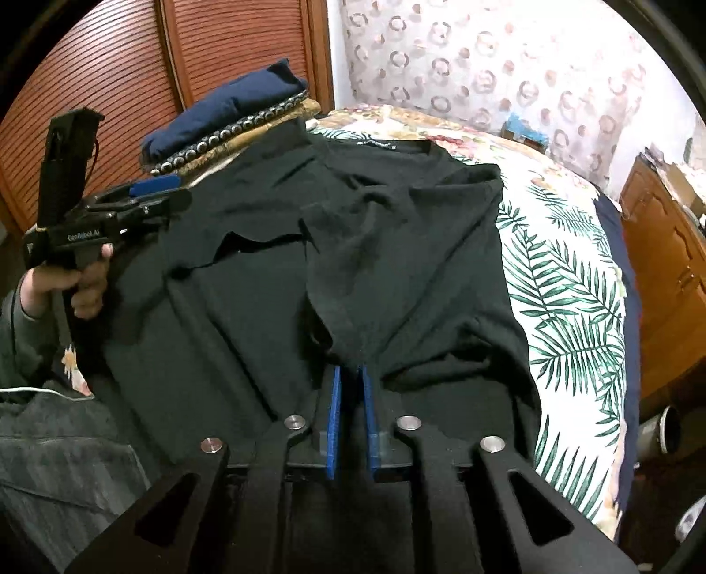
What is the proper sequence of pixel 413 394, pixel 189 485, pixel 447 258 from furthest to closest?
pixel 447 258 > pixel 413 394 > pixel 189 485

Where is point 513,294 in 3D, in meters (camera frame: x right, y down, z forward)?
(0.138, -0.013, 0.204)

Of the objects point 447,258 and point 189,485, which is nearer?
point 189,485

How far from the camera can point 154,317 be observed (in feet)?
0.631

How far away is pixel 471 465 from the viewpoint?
68 mm

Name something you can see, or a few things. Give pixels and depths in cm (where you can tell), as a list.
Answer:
- slatted wooden door [110,88]
- leaf-print bedsheet [565,287]: 20.7 cm
- black shirt [397,243]: 21.4 cm

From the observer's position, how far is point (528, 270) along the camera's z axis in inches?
8.68

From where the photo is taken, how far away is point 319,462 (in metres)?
0.071

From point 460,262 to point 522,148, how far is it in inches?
56.48

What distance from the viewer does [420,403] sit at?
155 mm

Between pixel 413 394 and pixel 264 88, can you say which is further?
pixel 264 88

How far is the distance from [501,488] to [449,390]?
0.109m

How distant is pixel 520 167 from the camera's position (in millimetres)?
934

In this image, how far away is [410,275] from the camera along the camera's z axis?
193 mm

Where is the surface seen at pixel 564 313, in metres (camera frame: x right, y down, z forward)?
(0.189, 0.003, 0.191)

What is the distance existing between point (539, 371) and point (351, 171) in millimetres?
287

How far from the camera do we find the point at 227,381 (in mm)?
165

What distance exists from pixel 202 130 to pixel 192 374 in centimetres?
34.6
